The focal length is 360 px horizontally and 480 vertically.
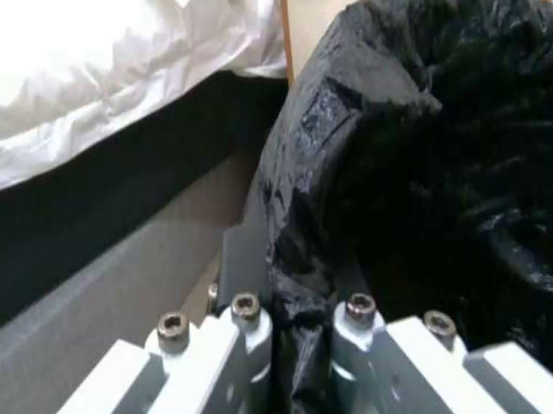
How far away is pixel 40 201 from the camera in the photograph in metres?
0.414

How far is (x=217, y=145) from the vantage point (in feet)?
2.336

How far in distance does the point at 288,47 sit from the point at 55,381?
0.564 metres

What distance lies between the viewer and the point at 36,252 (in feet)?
1.375

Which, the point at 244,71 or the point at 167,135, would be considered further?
the point at 244,71

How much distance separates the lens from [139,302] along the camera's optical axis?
58.1 cm

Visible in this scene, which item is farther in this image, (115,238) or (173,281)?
(173,281)

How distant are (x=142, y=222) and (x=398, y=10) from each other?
515 millimetres

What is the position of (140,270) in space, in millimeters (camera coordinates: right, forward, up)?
(-226, 582, -78)

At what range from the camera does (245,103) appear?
30.02 inches

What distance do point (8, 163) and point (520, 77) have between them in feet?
1.410

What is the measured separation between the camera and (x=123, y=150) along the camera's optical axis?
1.674ft

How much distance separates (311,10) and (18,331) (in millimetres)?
577

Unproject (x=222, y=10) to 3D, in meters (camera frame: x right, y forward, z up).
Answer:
(-0.084, 0.554, 0.224)

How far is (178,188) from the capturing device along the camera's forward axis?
635mm

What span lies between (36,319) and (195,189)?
0.360 m

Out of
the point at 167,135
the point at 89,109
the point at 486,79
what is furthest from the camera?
the point at 167,135

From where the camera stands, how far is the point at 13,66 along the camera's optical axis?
0.342 m

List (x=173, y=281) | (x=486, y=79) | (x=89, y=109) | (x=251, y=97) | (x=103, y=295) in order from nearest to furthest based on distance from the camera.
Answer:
(x=486, y=79) → (x=89, y=109) → (x=103, y=295) → (x=173, y=281) → (x=251, y=97)

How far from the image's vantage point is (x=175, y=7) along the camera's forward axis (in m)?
0.497

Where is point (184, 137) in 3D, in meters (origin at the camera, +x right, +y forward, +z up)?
(-0.159, 0.620, 0.090)

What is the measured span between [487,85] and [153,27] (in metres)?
0.427
